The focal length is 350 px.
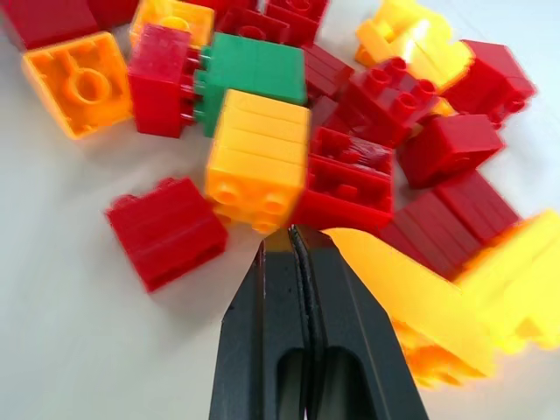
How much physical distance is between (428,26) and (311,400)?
0.174 m

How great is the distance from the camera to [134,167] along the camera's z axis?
0.448ft

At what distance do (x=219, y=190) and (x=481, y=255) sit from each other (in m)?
0.096

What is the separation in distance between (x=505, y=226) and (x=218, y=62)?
129 millimetres

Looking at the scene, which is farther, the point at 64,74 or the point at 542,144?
the point at 542,144

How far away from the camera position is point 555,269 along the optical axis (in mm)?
120

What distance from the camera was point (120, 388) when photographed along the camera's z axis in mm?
102

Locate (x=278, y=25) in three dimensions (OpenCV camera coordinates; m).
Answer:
(0.001, -0.083, 0.154)

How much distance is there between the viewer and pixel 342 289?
67 mm

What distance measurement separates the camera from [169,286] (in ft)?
0.383

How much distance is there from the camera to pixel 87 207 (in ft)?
0.414

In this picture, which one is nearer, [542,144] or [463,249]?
[463,249]

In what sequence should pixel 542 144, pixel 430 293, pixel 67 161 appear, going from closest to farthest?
pixel 430 293
pixel 67 161
pixel 542 144

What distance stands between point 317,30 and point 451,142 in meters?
0.082

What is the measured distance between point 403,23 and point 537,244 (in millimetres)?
120

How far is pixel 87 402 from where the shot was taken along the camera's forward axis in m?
0.098

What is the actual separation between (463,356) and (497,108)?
0.138 meters

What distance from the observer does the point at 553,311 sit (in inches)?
4.42

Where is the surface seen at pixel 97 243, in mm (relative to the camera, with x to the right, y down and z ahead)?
(-62, 12, 119)

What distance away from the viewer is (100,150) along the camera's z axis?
137 millimetres

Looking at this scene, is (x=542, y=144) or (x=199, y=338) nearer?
(x=199, y=338)

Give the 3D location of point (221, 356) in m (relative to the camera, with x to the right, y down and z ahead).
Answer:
(-0.009, 0.026, 0.061)

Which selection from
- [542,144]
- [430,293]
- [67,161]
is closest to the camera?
[430,293]
